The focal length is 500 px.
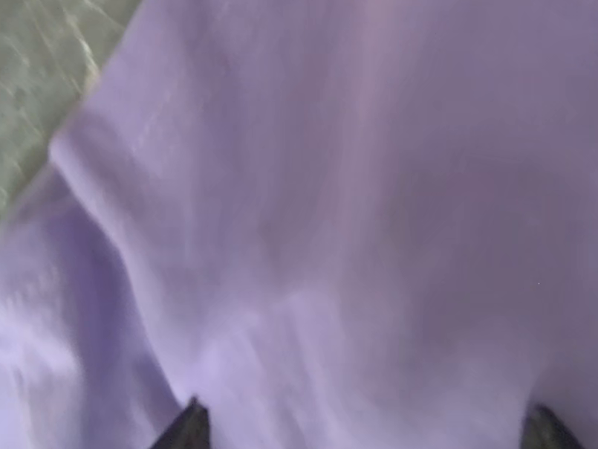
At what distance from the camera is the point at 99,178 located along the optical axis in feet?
0.47

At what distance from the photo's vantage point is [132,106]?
13.5 cm

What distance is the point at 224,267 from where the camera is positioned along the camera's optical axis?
0.13m

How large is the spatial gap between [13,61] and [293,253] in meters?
0.10

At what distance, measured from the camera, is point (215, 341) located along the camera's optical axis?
0.439ft

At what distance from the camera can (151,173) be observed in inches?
5.29

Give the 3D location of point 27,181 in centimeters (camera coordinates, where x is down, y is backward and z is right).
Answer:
(-1.4, -16.4, -8.1)

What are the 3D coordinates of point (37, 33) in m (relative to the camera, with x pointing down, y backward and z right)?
(-0.052, -0.148, -0.073)

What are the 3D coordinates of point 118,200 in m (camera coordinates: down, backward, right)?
(-0.007, -0.140, -0.046)

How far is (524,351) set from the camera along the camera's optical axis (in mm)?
93

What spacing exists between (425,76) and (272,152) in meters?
0.04

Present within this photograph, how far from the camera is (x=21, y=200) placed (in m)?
0.17

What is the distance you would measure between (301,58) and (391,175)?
0.105 ft

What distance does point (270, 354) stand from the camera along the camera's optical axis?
0.412 feet

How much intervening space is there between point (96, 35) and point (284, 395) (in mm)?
100

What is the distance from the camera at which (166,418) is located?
0.15 meters

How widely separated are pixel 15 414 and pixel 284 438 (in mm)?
108

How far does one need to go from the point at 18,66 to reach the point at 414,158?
0.12m
